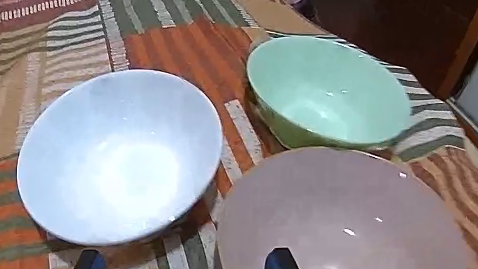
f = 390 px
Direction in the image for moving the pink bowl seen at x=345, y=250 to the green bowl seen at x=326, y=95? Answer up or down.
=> up
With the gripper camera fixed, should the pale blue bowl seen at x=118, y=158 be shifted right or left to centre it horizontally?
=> right
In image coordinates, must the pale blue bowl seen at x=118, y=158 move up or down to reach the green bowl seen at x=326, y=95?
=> up
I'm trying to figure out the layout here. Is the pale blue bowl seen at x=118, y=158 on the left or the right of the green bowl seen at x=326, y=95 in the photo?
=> left
